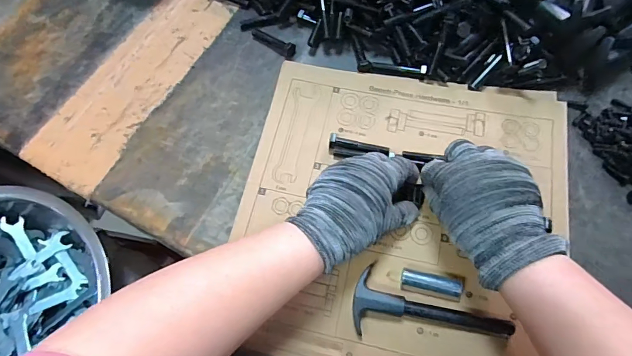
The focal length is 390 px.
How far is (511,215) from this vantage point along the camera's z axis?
0.929 ft

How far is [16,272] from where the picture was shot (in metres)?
0.558

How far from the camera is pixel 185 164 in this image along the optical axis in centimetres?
42.2

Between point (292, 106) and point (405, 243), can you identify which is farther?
point (292, 106)

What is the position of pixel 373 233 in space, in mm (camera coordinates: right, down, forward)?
(46, 44, 311)

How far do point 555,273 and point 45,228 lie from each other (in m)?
0.674

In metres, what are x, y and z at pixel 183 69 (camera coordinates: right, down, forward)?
(-0.158, -0.129, 0.467)

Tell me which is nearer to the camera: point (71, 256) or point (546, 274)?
point (546, 274)

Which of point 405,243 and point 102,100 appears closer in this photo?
point 405,243

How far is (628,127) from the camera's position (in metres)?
0.390

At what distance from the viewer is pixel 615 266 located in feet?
1.165

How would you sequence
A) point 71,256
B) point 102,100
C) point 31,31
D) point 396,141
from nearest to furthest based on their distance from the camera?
point 396,141 < point 102,100 < point 31,31 < point 71,256

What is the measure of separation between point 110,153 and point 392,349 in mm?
349

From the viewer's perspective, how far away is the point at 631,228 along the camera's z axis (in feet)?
1.211

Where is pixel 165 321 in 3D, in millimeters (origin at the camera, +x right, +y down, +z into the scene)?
(-92, 88, 240)

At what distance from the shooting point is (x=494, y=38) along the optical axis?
0.428m

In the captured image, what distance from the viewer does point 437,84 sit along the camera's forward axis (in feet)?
1.438

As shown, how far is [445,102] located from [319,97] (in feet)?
0.443

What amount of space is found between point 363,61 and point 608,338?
1.092ft

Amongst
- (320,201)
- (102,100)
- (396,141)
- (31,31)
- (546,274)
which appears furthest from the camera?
(31,31)

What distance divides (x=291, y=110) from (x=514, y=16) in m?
0.247

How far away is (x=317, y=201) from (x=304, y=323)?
107 millimetres

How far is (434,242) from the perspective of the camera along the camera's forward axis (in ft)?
1.176
